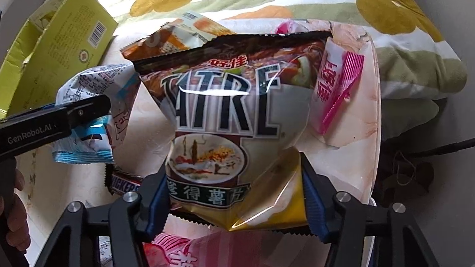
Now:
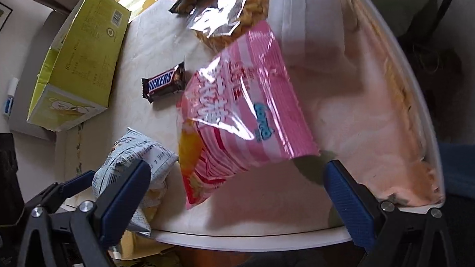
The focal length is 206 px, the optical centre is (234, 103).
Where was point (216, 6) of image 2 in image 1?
hidden
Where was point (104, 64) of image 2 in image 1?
hidden
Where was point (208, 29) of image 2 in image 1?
hidden
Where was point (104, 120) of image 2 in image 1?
hidden
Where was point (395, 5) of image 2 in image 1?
[402, 118]
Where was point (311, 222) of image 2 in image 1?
out of view
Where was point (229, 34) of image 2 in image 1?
hidden
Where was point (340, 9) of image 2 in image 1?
hidden
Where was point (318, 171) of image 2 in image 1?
out of view
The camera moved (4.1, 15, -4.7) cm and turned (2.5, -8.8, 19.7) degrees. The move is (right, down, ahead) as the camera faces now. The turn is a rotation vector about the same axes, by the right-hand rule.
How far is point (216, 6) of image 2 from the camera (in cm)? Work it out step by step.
Same point in image 1: hidden, so can't triangulate
Depth by eye ≈ 21.2 cm
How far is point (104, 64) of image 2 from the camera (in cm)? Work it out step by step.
Same point in image 1: hidden, so can't triangulate
Depth by eye ≈ 30.7 cm
